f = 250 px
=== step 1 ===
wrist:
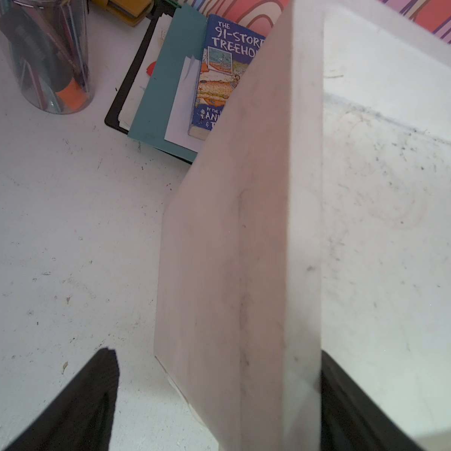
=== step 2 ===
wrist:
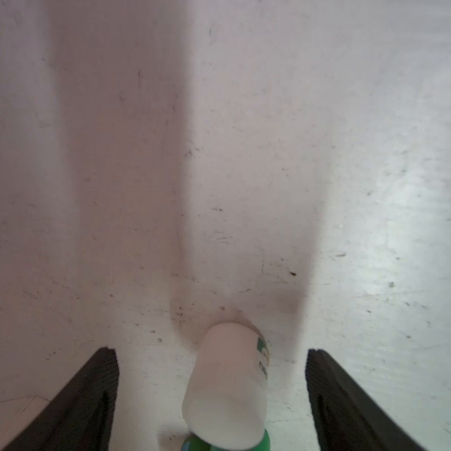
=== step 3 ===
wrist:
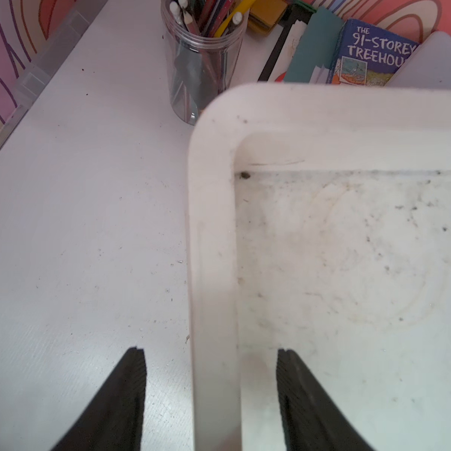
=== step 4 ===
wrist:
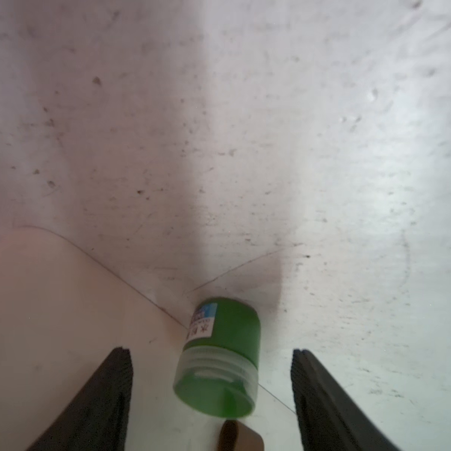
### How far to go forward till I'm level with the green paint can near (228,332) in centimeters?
0.8 cm

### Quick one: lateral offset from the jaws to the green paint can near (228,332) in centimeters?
right: 0.3 cm

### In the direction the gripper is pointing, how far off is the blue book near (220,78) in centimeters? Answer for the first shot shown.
34.9 cm

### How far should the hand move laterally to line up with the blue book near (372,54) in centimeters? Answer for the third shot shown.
right: 22.1 cm

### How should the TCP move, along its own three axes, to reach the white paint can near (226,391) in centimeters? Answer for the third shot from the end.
right: 0.3 cm, down: 0.4 cm, back: 0.7 cm

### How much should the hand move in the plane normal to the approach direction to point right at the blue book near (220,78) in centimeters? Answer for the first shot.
right: 0.2 cm, up: 9.6 cm

